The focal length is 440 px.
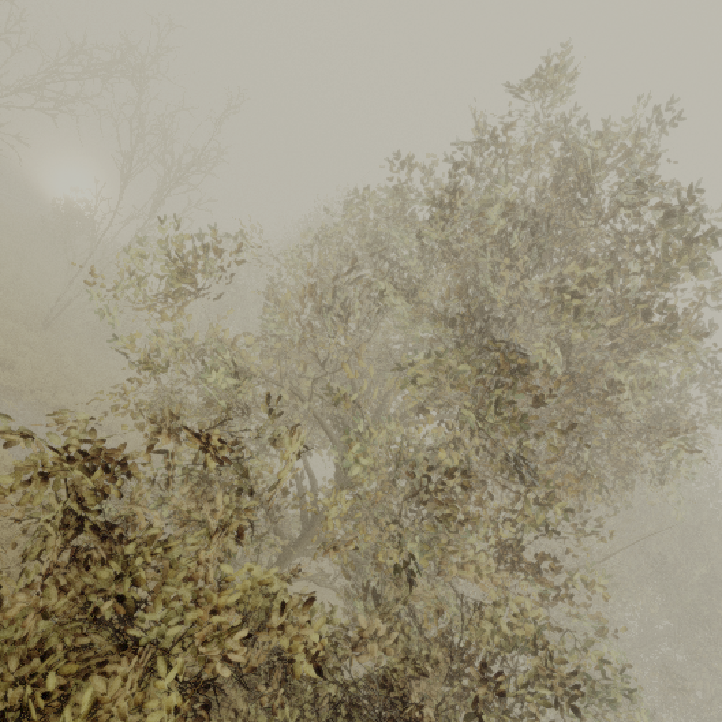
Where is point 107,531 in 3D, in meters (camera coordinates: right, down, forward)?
(-2.08, 1.41, 3.52)

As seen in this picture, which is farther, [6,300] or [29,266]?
[29,266]

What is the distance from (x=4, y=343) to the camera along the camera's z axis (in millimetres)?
12985

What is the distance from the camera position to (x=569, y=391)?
5.08 m

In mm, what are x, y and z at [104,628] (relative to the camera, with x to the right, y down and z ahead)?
(-2008, 2104, 3299)

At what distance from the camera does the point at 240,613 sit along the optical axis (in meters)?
3.10

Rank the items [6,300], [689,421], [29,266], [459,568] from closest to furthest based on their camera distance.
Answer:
1. [459,568]
2. [689,421]
3. [6,300]
4. [29,266]

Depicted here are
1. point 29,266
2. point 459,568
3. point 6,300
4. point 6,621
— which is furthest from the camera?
point 29,266

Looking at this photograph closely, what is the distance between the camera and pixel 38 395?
13.3 metres

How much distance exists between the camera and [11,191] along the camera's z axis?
91.5 ft

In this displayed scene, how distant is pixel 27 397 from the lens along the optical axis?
1288 centimetres

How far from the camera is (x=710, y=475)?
15.4m

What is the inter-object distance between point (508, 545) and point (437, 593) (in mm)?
1589

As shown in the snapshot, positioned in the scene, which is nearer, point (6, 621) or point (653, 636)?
point (6, 621)

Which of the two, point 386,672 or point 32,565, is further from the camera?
point 32,565

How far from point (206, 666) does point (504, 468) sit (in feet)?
9.52

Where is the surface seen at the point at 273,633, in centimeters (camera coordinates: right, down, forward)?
(-62, 196, 300)

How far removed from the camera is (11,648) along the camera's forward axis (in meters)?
2.90

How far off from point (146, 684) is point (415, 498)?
443cm

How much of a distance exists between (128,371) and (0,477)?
18.1 m
